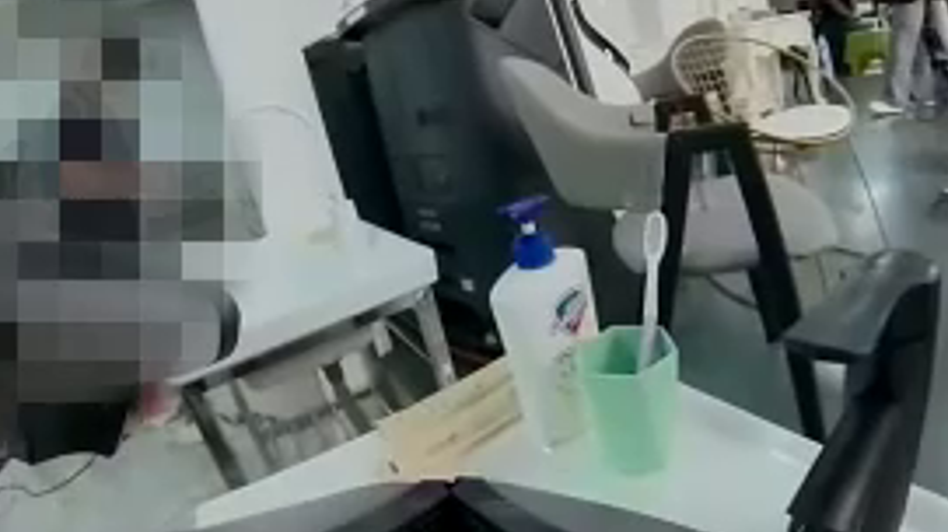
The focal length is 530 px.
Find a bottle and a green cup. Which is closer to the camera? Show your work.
Bottle: pixel (540, 302), depth ≈ 38.7 cm
Green cup: pixel (634, 404), depth ≈ 33.6 cm
Compare the depths: 33.6 < 38.7
Closer: green cup
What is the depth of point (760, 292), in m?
1.218
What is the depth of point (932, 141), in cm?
220.1
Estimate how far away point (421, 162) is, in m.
1.382
